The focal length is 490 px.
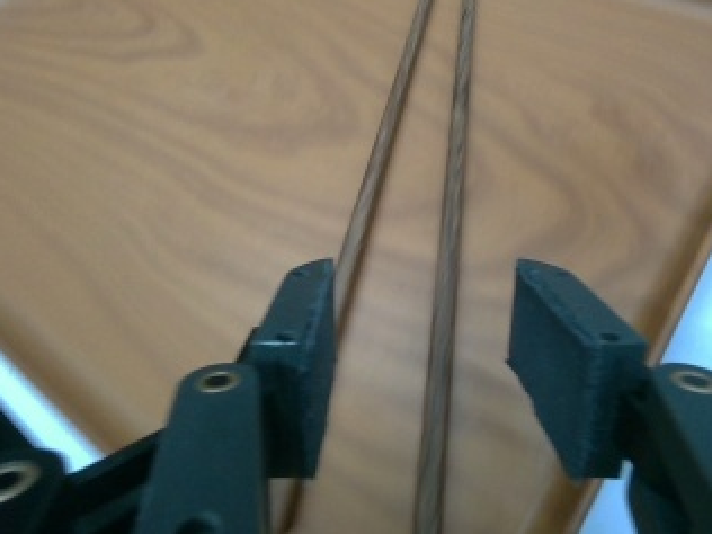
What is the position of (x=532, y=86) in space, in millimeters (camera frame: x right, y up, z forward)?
(69, 70, 185)

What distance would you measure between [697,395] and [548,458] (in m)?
0.072

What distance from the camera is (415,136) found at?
184 millimetres

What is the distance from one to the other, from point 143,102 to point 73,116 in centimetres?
3.4

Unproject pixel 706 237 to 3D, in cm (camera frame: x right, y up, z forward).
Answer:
(10.2, 0.9, 13.5)

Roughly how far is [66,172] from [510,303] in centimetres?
18.6

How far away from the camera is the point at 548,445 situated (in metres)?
0.127

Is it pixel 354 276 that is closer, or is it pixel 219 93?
pixel 354 276

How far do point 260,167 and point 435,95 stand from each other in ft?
0.245

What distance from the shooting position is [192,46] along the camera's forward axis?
235 mm

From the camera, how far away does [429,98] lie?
0.631 ft

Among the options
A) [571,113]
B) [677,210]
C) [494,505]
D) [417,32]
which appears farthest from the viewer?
[417,32]

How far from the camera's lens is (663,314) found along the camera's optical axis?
0.131 m

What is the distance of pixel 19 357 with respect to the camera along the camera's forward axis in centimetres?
17.1

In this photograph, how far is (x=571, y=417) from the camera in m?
0.077

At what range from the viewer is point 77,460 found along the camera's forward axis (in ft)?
0.497

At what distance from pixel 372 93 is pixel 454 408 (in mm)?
129

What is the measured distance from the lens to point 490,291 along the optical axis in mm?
150

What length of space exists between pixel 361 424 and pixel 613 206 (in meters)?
0.107

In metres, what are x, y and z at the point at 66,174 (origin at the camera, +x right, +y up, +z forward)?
(-0.120, 0.039, 0.209)

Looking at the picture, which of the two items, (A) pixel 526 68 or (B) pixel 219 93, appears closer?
(A) pixel 526 68

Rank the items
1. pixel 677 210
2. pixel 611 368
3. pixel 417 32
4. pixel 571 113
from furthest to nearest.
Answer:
pixel 417 32
pixel 571 113
pixel 677 210
pixel 611 368
